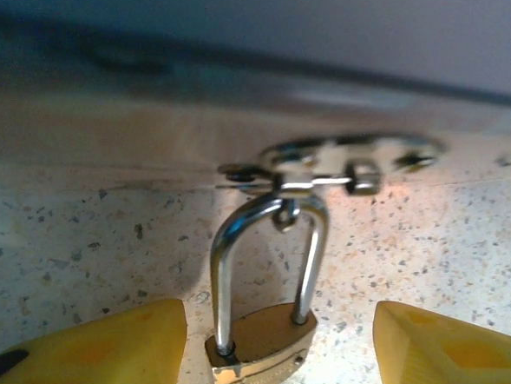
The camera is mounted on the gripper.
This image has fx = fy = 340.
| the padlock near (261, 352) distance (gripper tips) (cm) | 1.0 |
